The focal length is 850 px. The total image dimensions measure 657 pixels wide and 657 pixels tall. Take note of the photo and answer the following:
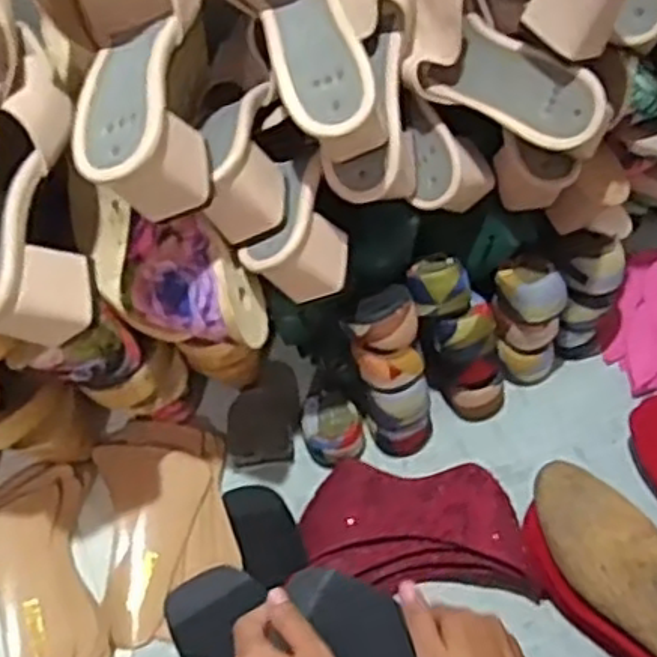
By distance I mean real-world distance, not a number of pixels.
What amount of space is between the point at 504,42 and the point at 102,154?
281mm

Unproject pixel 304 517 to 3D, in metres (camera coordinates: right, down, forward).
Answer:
(-0.016, 0.154, 0.693)

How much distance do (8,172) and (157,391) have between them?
208 mm

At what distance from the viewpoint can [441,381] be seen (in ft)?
2.454

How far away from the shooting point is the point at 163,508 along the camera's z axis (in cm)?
71.0

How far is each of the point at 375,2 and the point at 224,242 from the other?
193 millimetres

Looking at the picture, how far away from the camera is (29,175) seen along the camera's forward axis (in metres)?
0.545

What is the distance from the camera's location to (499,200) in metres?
0.673

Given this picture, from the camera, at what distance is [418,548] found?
0.663 m

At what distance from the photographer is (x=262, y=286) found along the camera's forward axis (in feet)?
2.023

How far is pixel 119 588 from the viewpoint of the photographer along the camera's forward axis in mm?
676

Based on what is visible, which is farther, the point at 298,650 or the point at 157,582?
the point at 157,582

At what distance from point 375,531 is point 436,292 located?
0.647 ft

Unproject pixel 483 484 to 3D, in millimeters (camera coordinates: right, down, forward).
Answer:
(128, 128, 679)

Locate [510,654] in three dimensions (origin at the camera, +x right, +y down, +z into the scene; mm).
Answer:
(117, 208, 525)

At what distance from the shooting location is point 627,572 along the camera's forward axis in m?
0.579

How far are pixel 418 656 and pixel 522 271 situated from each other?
321 millimetres

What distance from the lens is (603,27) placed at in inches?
21.01

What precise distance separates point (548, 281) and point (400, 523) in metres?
0.229
